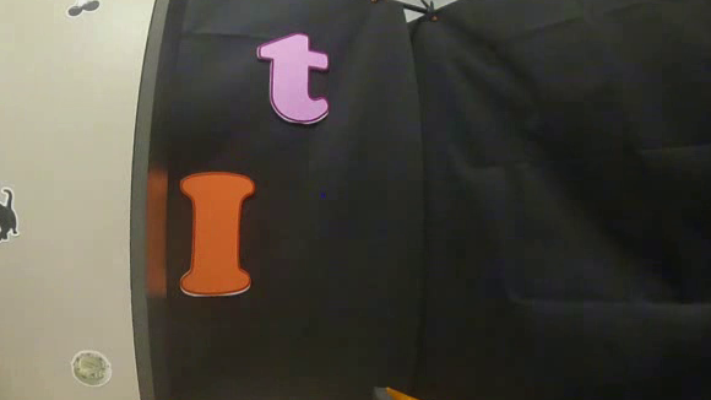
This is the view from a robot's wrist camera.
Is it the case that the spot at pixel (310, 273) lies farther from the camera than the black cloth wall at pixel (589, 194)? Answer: yes
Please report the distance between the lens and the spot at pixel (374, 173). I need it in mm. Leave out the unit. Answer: 1094
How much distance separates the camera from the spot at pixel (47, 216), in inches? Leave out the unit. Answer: 12.4
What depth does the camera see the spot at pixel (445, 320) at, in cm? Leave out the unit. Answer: 104.6
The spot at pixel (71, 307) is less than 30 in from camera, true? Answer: yes
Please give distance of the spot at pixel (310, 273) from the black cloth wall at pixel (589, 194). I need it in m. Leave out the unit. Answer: 0.721
